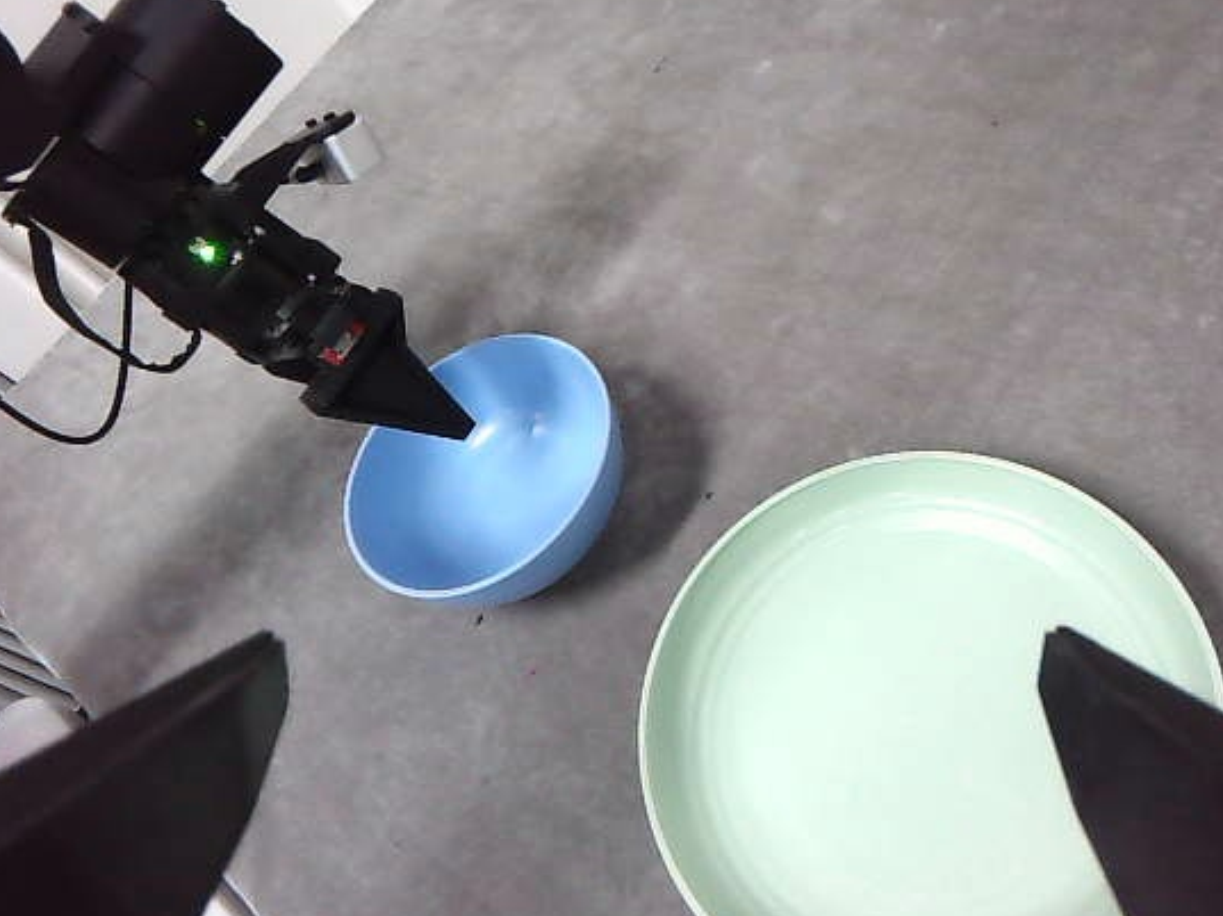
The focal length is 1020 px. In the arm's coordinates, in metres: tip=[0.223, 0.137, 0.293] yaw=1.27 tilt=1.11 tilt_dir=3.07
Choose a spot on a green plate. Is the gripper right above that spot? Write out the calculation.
Green plate: at (928, 705)
Spot straight below the gripper: below the picture
Offset right in the picture: about -0.011 m
Offset up in the picture: about 0.101 m
Picture right, in the arm's axes = (cos(yaw), sin(yaw)) = (cos(1.27), sin(1.27)) = (0.296, 0.955)
Picture up, in the arm's axes = (-sin(yaw), cos(yaw)) = (-0.955, 0.296)
Move = offset right * picture right + offset up * picture up = -0.011 * (0.296, 0.955) + 0.101 * (-0.955, 0.296) = (-0.100, 0.019) m
New position = tip + move = (0.223, 0.137) + (-0.100, 0.019) = (0.123, 0.156) m
Length of the move = sqrt((-0.100)^2 + 0.019^2) = 0.102 m
Lined up (within 0.02 m)? 0.102 >= 0.02, so no
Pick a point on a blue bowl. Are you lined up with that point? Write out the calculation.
Blue bowl: at (499, 488)
Spot straight below the gripper: below the picture
Offset right in the picture: about -0.192 m
Offset up in the picture: about 0.233 m
Picture right, in the arm's axes = (cos(yaw), sin(yaw)) = (cos(1.27), sin(1.27)) = (0.296, 0.955)
Picture up, in the arm's axes = (-sin(yaw), cos(yaw)) = (-0.955, 0.296)
Move = offset right * picture right + offset up * picture up = -0.192 * (0.296, 0.955) + 0.233 * (-0.955, 0.296) = (-0.279, -0.114) m
New position = tip + move = (0.223, 0.137) + (-0.279, -0.114) = (-0.056, 0.023) m
Length of the move = sqrt((-0.279)^2 + (-0.114)^2) = 0.301 m
Lined up (within 0.02 m)? 0.301 >= 0.02, so no
